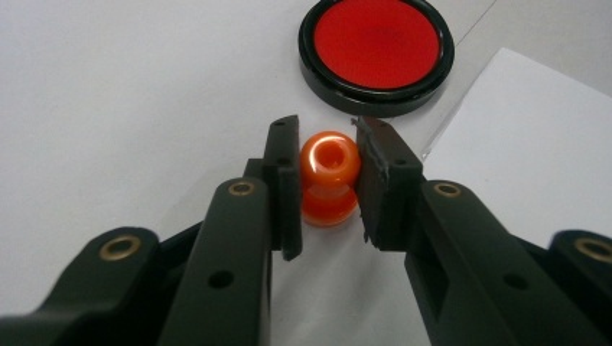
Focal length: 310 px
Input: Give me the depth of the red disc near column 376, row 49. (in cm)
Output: 13.5 cm
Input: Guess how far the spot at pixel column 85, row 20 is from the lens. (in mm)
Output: 156 mm
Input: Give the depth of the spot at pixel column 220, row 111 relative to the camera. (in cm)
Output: 13.7 cm
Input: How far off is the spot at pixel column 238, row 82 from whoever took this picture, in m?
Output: 0.143 m
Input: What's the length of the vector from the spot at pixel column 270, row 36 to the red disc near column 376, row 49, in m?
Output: 0.053 m
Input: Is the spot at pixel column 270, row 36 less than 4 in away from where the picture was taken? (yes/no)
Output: No
